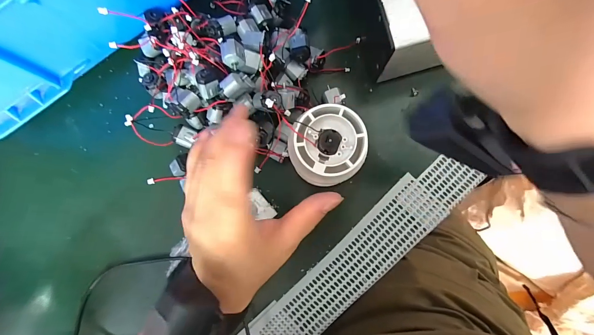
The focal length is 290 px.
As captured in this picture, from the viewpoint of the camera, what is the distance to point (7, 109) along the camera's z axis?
0.902ft

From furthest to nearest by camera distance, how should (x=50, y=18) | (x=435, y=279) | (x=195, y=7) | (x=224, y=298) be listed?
(x=435, y=279)
(x=195, y=7)
(x=50, y=18)
(x=224, y=298)

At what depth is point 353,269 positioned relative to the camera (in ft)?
0.940

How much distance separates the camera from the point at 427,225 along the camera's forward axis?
0.282 m

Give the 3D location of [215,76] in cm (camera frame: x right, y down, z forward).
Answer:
(-7.2, -8.1, 25.7)

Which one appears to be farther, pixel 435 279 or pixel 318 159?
pixel 435 279

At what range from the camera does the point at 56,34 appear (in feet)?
0.810

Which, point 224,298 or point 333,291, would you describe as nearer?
point 224,298

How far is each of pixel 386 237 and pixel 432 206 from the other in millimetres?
54

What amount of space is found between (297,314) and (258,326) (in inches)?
1.59

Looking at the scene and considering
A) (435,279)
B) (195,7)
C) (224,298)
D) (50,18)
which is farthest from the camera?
(435,279)

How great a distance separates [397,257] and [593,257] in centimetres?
13.8

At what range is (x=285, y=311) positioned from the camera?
0.938 feet

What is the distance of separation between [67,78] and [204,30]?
14.3cm

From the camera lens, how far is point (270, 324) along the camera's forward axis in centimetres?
28.5

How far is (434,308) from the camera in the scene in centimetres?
30.9

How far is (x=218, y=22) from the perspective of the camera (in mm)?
265

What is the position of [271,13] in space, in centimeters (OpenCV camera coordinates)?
(-2.5, -15.3, 29.0)

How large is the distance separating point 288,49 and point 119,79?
7.38 inches

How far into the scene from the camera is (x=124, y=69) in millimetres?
313

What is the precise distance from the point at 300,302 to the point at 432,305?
0.143m

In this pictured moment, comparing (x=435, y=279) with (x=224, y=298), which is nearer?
(x=224, y=298)

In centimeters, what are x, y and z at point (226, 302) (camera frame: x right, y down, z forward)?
(-4.9, 9.4, 20.2)
